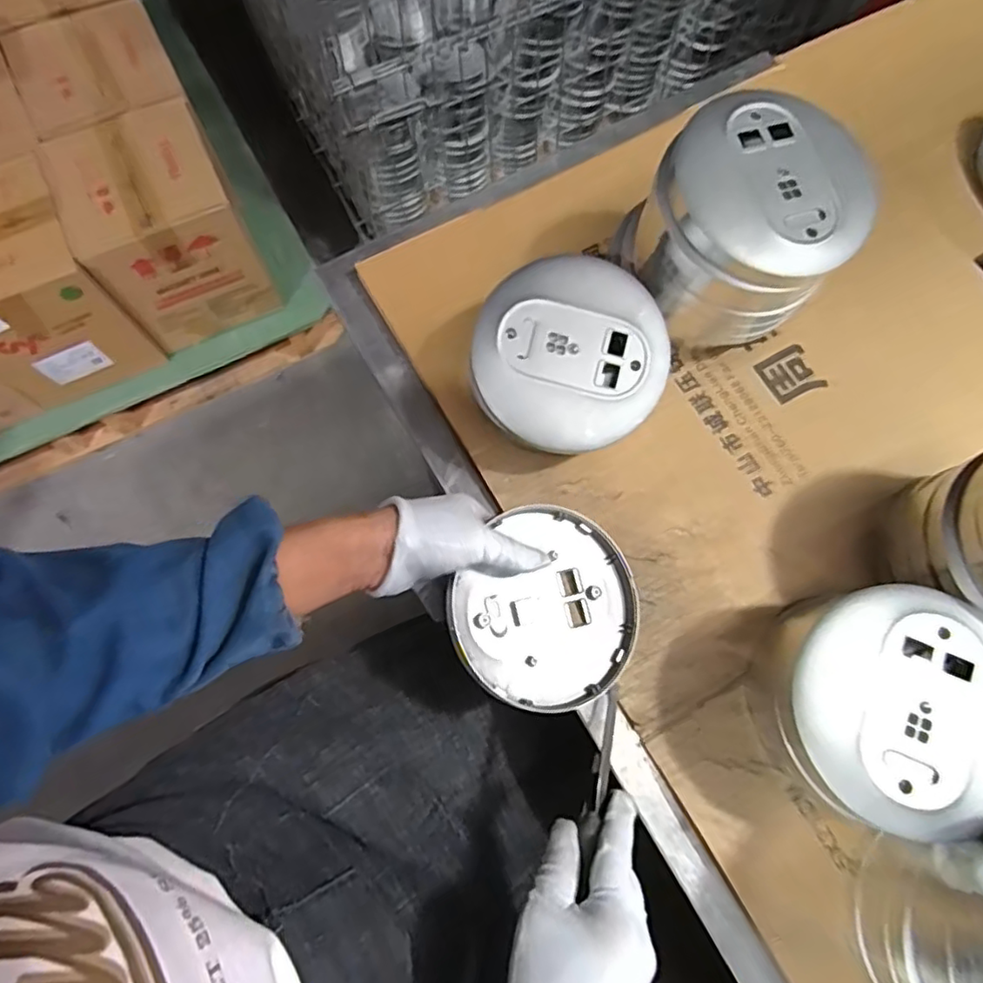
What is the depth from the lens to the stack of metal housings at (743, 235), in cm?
45.9
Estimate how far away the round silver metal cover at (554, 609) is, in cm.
43.1
